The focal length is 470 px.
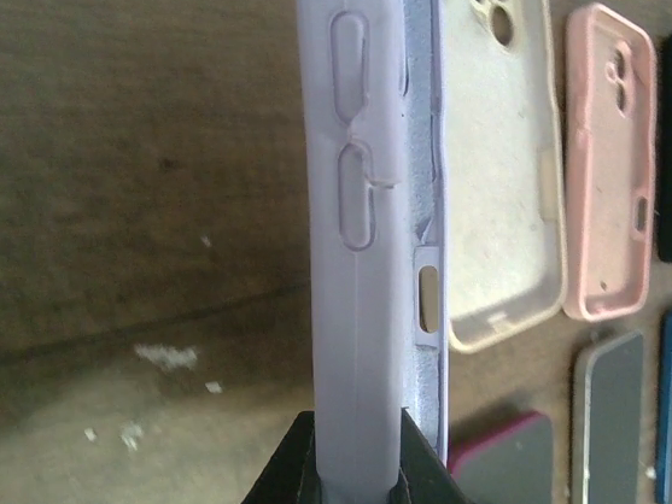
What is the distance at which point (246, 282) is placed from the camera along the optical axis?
12.5 cm

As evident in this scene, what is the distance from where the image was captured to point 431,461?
0.069 m

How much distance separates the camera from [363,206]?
62mm

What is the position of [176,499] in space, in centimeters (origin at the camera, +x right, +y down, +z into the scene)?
(-3.9, 6.1, 11.5)

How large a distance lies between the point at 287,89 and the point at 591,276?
19.2 cm

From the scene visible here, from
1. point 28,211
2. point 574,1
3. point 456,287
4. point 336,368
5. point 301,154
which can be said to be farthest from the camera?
point 574,1

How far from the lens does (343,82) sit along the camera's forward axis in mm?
61

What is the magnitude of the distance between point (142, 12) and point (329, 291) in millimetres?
85

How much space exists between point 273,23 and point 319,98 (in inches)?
3.05

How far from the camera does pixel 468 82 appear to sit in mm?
171

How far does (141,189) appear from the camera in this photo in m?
0.108

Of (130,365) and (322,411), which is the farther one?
(130,365)

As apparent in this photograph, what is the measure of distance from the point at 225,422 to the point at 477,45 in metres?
0.154

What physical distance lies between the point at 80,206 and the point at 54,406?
0.042 m

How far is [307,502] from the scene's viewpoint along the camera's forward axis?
0.203ft

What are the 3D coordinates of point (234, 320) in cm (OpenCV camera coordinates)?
(-2.6, 1.8, 12.3)

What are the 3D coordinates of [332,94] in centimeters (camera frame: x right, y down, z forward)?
(0.0, -2.0, 6.2)

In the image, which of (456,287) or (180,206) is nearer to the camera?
(180,206)

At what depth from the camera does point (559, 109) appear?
0.220 m

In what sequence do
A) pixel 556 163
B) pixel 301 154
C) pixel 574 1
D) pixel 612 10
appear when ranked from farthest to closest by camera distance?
1. pixel 612 10
2. pixel 574 1
3. pixel 556 163
4. pixel 301 154

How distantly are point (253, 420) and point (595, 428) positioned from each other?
0.200m

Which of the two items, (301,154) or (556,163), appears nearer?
(301,154)

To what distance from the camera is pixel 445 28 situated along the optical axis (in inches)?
6.41
